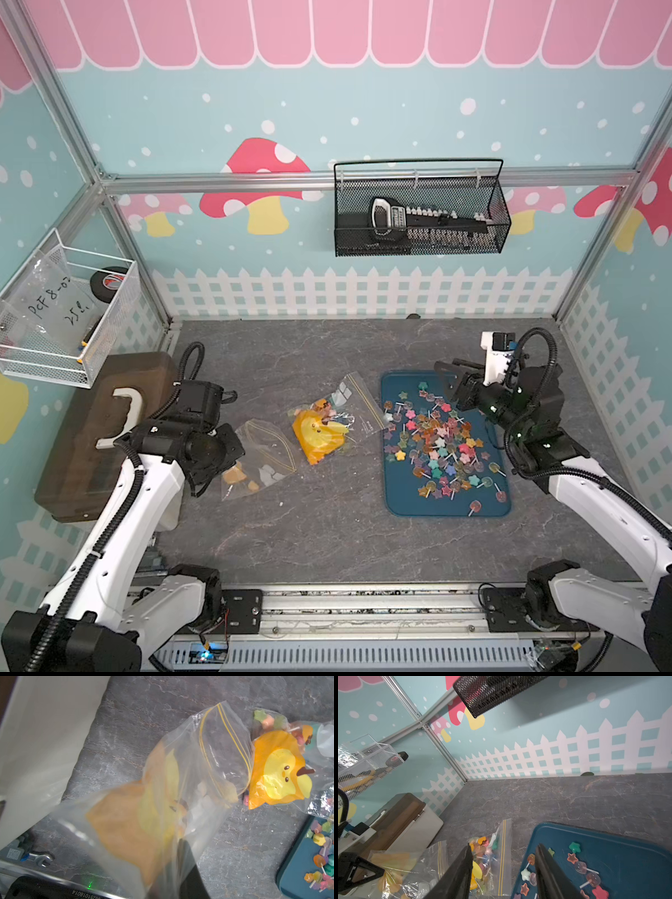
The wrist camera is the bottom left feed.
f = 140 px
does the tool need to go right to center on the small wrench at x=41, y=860 no
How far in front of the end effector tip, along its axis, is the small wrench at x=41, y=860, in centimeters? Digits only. 6.9
